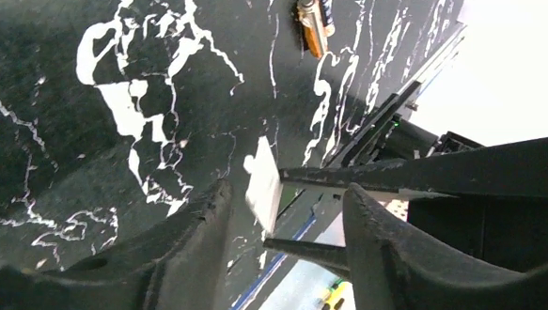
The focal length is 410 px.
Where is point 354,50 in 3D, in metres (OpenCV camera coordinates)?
(0.062, -0.080, 0.306)

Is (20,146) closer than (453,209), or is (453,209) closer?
(20,146)

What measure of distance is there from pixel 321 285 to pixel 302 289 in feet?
0.441

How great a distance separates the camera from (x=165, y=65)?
0.156 meters

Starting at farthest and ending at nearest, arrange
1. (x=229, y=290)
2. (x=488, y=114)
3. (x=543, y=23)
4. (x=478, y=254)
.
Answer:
(x=488, y=114), (x=543, y=23), (x=229, y=290), (x=478, y=254)

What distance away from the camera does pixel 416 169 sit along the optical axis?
6.43 inches

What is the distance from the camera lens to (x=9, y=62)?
110 mm

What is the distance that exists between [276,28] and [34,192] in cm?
13.0

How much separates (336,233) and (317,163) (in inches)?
8.95

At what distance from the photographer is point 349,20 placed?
0.888ft

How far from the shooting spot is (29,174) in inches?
5.18

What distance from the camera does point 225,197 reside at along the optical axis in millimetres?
134

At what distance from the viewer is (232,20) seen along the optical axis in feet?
0.572

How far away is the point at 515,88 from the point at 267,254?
0.525 m

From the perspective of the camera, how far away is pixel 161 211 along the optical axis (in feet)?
0.659

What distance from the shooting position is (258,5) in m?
0.183

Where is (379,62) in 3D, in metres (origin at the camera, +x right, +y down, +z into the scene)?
(0.098, -0.086, 0.370)

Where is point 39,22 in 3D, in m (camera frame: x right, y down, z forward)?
(-0.063, -0.036, 0.110)

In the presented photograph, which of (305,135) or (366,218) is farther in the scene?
(305,135)

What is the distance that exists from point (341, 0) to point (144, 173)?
16.0cm

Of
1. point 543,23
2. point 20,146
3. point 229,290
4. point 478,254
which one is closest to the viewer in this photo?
point 20,146

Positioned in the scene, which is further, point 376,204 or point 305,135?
point 305,135

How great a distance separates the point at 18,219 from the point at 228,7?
11.0cm
